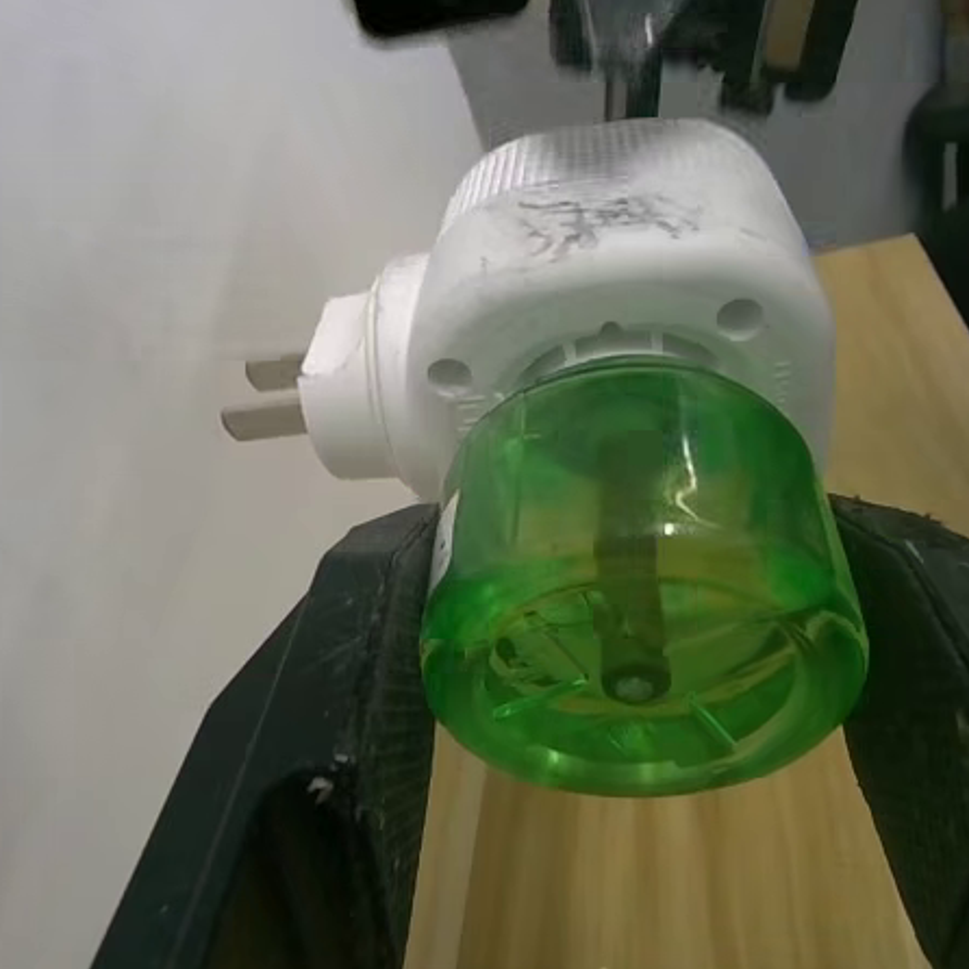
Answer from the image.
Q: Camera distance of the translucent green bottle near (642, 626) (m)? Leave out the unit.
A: 0.075
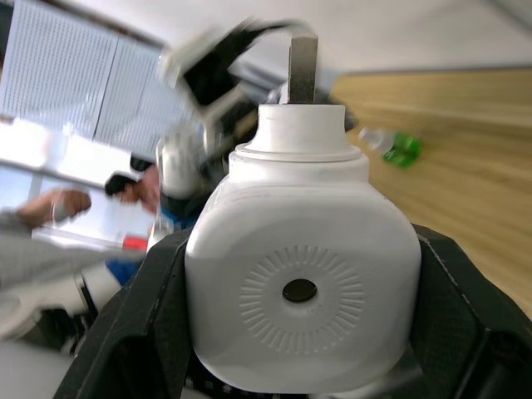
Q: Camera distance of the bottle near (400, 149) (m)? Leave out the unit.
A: 0.384
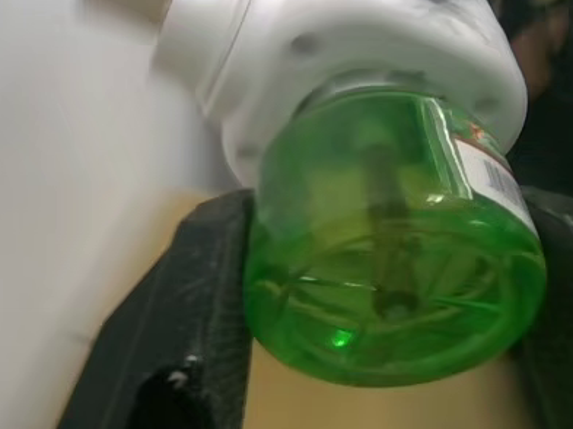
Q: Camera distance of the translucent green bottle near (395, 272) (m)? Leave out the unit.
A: 0.075
